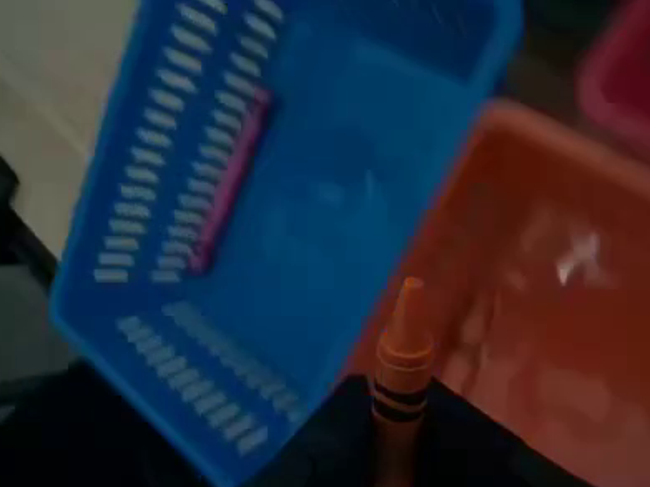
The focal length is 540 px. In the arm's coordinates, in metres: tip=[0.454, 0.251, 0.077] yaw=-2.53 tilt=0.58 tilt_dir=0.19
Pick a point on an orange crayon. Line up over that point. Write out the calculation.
Orange crayon: at (398, 381)
Spot straight below the gripper: (495, 328)
Error right in the image ≈ 0.012 m, ignoring height (the point only appears left of the landing spot because of the viewpoint)
Error up in the image ≈ 0.010 m, ignoring height (the point only appears below the landing spot because of the viewpoint)
Image right, in the arm's axes = (cos(yaw), sin(yaw)) = (cos(-2.53), sin(-2.53)) = (-0.819, -0.574)
Image up, in the arm's axes = (-sin(yaw), cos(yaw)) = (0.574, -0.819)
Move = error right · image right + error up · image up = 0.012 · (-0.819, -0.574) + 0.010 · (0.574, -0.819) = (-0.004, -0.015) m
New position = tip + move = (0.454, 0.251) + (-0.004, -0.015) = (0.450, 0.236) m
Length of the move = √((-0.004)² + (-0.015)²) = 0.016 m
Lined up already (within 0.02 m)? 0.016 < 0.02, so yes
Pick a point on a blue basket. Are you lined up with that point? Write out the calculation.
Blue basket: at (221, 344)
Spot straight below the gripper: (495, 328)
Error right in the image ≈ -0.107 m
Error up in the image ≈ -0.015 m
Image right, in the arm's axes = (cos(yaw), sin(yaw)) = (cos(-2.53), sin(-2.53)) = (-0.819, -0.574)
Image up, in the arm's axes = (-sin(yaw), cos(yaw)) = (0.574, -0.819)
Move = error right · image right + error up · image up = -0.107 · (-0.819, -0.574) + (-0.015) · (0.574, -0.819) = (0.079, 0.074) m
New position = tip + move = (0.454, 0.251) + (0.079, 0.074) = (0.533, 0.325) m
Length of the move = √(0.079² + 0.074²) = 0.108 m
Lined up (within 0.02 m)? 0.108 ≥ 0.02, so no
